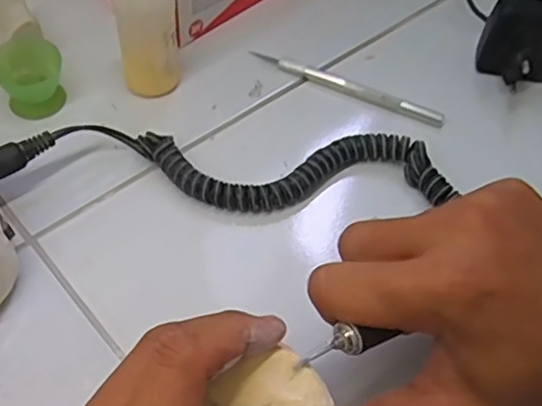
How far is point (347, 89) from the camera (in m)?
0.387
